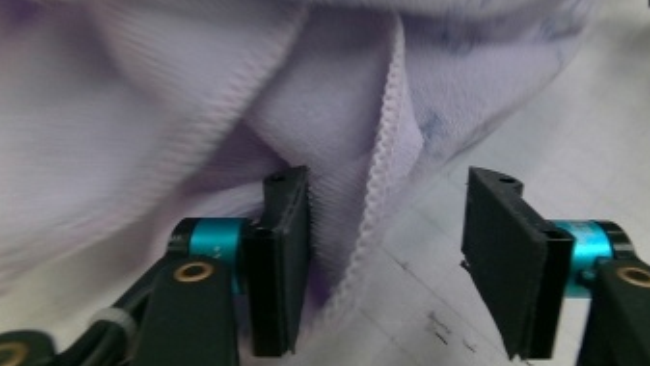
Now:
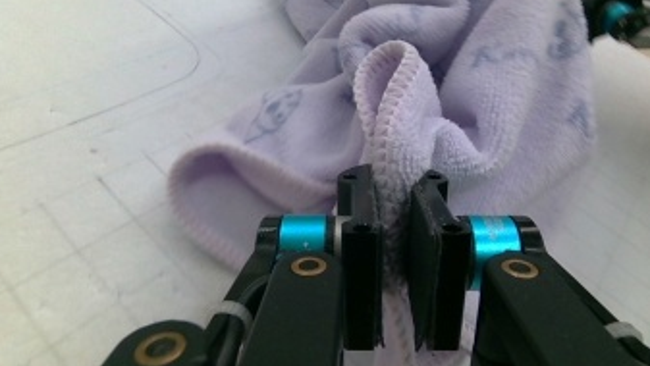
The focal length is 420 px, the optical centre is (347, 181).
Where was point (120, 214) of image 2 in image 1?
hidden
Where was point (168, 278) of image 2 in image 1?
hidden
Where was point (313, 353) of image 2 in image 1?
on the gripper
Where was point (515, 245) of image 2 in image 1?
on the gripper
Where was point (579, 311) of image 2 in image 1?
on the gripper
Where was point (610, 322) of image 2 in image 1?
on the gripper
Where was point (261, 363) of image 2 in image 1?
on the gripper
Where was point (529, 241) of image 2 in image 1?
on the gripper
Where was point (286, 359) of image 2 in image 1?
on the gripper
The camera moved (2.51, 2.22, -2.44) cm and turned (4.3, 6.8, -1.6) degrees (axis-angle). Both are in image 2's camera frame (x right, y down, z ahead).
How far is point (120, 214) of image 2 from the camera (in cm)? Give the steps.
In image 1: hidden, so can't triangulate
Depth by eye ~ 14.7 cm
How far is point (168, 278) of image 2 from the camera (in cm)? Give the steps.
In image 1: hidden, so can't triangulate
Depth by eye ~ 13.6 cm
